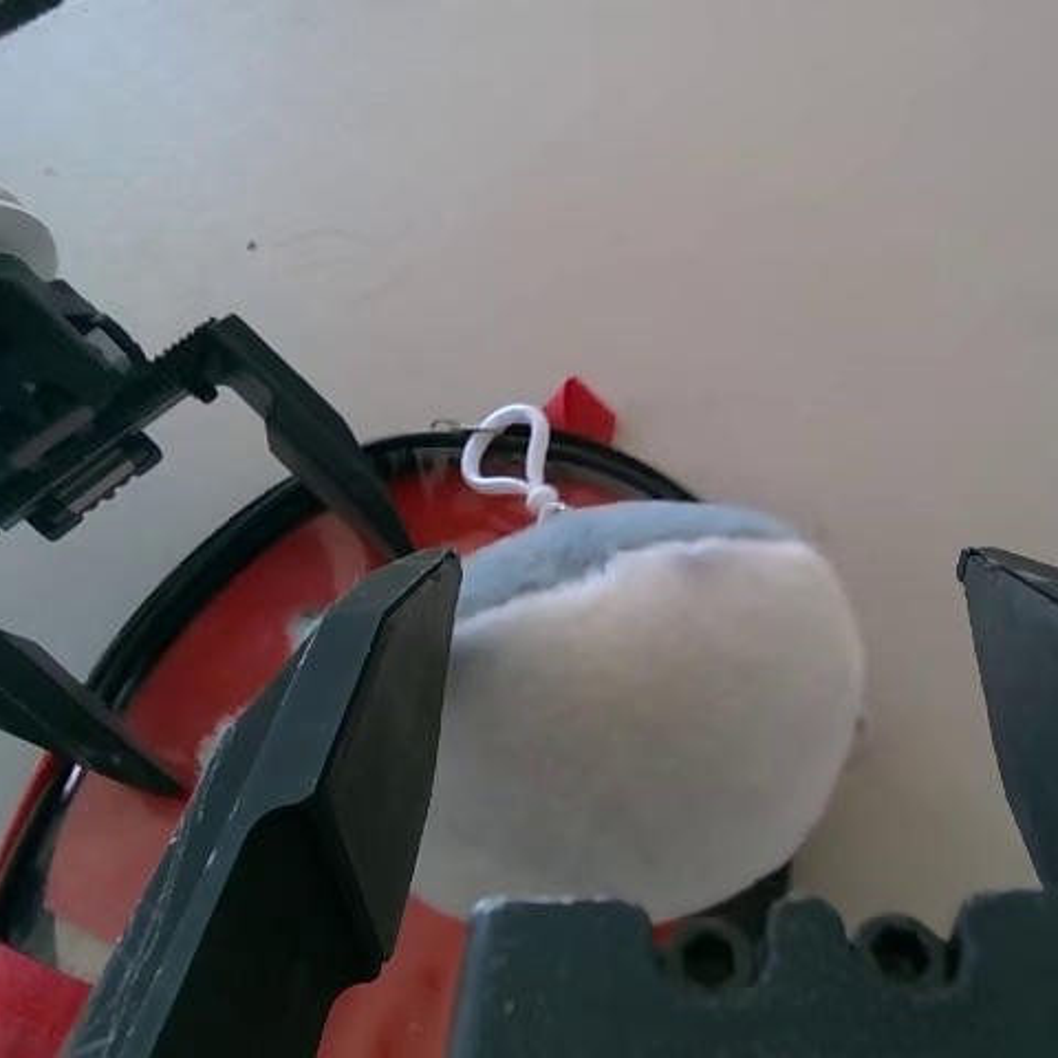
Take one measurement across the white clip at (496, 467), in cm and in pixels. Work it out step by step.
Real size: about 2.5 cm
Edges: (464, 474), (546, 458)
Size in the image = sqrt((546 - 464)^2 + (474 - 458)^2) = 84 px
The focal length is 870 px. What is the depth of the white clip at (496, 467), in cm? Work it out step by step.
Depth = focal length * real size / size in the image = 870 * 2.5 / 84 = 25.9 cm
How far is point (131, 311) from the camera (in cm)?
35.7
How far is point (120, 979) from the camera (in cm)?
6.1
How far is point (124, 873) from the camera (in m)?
0.201
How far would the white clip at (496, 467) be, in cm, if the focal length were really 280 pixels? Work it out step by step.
Depth = focal length * real size / size in the image = 280 * 2.5 / 84 = 8.3 cm
